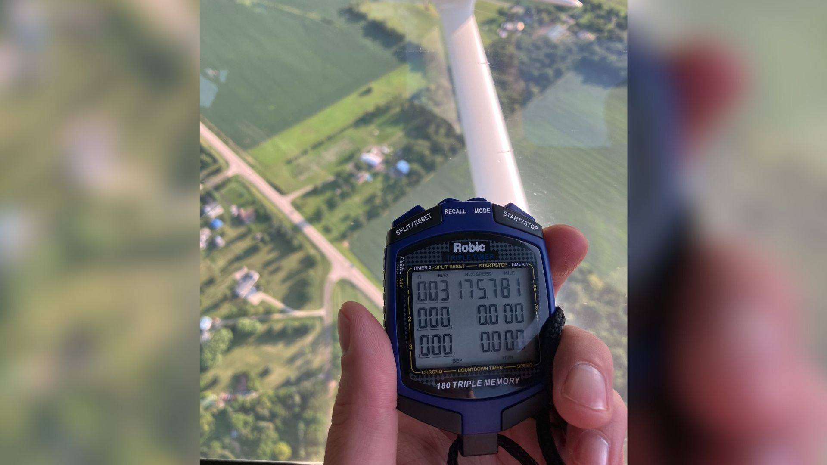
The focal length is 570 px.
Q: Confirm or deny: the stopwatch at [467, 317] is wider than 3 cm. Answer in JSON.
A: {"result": true}
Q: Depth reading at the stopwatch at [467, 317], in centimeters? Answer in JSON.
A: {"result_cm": 19}
